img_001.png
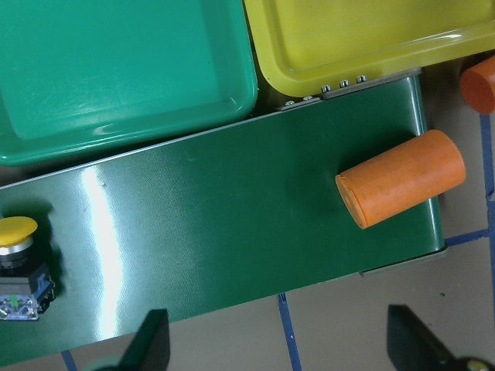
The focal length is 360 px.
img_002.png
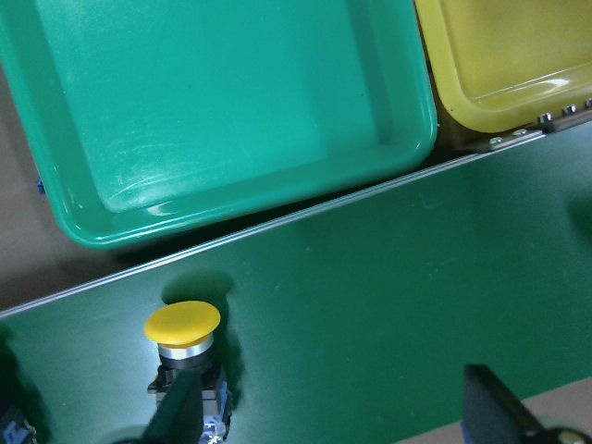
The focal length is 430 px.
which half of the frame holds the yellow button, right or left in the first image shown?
Left.
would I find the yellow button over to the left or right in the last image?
Left.
